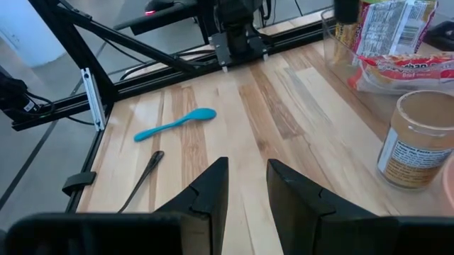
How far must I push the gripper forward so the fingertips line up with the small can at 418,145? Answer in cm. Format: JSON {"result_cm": 10.8}
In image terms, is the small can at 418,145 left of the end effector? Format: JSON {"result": false}
